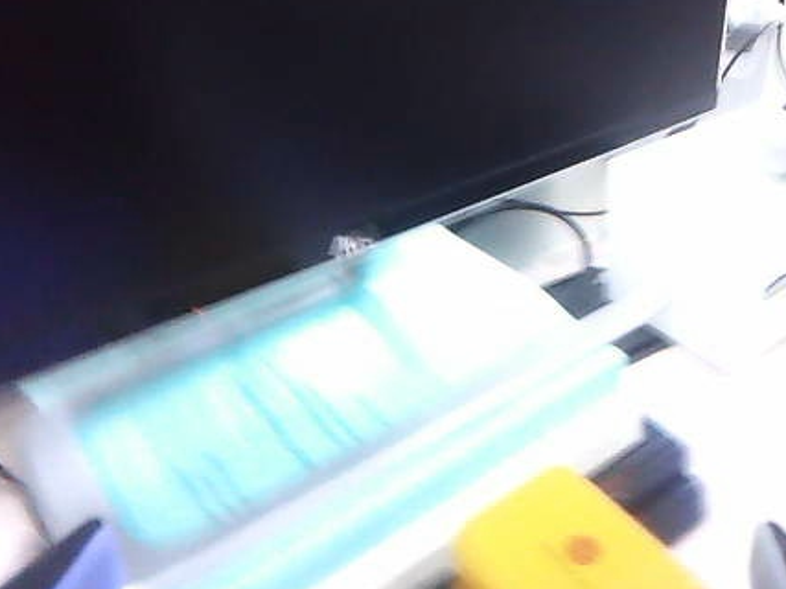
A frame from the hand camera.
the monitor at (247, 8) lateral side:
left
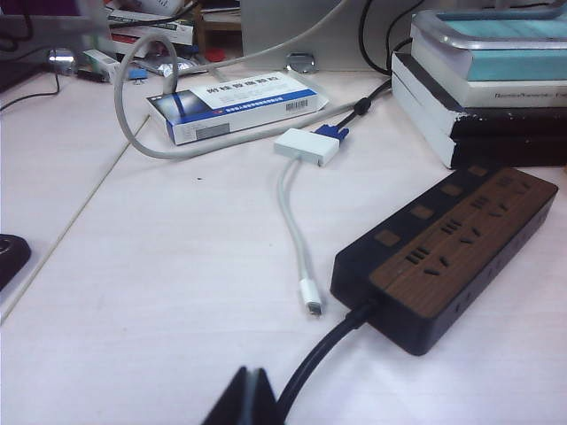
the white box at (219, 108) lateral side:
left
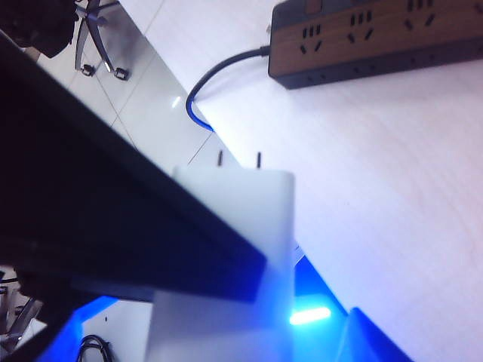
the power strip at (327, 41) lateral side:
right
